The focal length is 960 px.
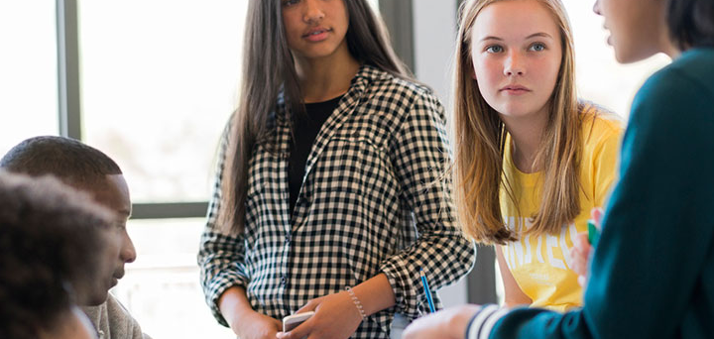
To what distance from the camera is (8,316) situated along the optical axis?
0.73m

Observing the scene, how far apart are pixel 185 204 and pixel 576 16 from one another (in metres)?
1.62

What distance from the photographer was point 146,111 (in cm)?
354

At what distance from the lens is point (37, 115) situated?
347 centimetres

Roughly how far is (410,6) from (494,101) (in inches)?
72.1

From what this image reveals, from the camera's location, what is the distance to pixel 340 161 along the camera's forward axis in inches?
76.4

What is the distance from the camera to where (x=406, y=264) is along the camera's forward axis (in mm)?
1889

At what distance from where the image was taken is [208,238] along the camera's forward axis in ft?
6.94

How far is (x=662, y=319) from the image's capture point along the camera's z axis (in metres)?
0.91

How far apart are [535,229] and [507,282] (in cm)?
21

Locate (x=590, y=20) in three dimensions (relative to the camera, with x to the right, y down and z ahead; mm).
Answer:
(885, -565, 3616)

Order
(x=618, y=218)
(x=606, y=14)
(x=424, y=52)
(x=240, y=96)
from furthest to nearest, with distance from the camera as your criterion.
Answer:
(x=424, y=52)
(x=240, y=96)
(x=606, y=14)
(x=618, y=218)

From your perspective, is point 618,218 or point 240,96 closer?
point 618,218

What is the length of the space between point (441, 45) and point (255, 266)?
169 centimetres

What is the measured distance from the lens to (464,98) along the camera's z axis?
1871 millimetres

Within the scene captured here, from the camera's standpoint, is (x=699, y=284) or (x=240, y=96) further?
(x=240, y=96)

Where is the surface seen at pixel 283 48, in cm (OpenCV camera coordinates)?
(-16, -26, 203)

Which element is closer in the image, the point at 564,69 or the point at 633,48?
the point at 633,48

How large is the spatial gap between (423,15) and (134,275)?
151 cm

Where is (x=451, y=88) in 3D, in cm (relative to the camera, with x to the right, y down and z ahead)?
(19, -16, 188)

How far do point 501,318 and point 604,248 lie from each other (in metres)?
0.16

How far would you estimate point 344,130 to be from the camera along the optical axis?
1.97 m

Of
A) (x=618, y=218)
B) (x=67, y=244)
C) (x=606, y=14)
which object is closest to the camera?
(x=67, y=244)
